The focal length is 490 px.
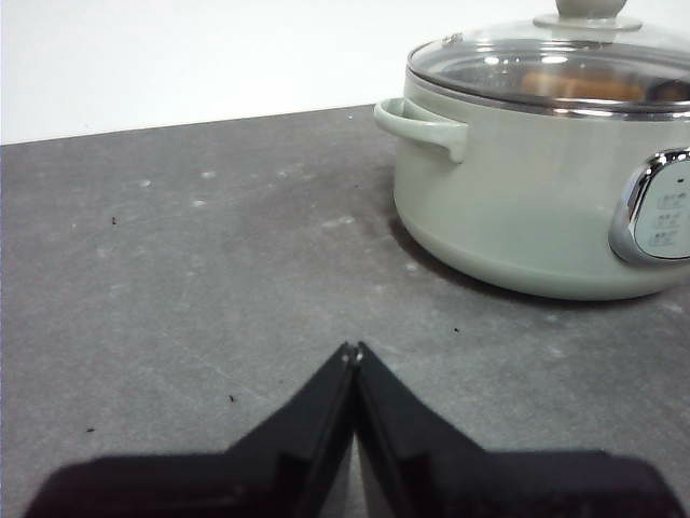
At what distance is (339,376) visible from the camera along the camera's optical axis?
4.27 inches

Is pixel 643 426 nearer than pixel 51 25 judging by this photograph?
Yes

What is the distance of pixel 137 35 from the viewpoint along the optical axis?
0.64m

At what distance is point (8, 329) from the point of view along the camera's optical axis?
326mm

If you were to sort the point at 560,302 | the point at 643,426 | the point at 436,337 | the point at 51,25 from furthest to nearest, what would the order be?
the point at 51,25
the point at 560,302
the point at 436,337
the point at 643,426

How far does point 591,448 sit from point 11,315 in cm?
37.0

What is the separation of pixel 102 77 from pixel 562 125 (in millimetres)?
605

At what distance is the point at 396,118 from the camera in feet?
0.99

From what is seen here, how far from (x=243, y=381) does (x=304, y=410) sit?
0.21 m

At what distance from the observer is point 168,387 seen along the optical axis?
0.28m

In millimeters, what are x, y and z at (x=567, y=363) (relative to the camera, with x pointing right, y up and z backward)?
(129, -62, -295)

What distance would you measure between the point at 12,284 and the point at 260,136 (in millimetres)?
359

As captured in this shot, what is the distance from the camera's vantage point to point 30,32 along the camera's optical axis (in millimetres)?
595

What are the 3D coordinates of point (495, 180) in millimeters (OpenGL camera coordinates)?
(86, 48, -297)

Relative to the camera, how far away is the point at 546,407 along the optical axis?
0.27 m

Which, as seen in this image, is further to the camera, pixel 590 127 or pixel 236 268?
pixel 236 268

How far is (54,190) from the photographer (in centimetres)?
51.1

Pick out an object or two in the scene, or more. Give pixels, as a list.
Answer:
- corn [565,83]
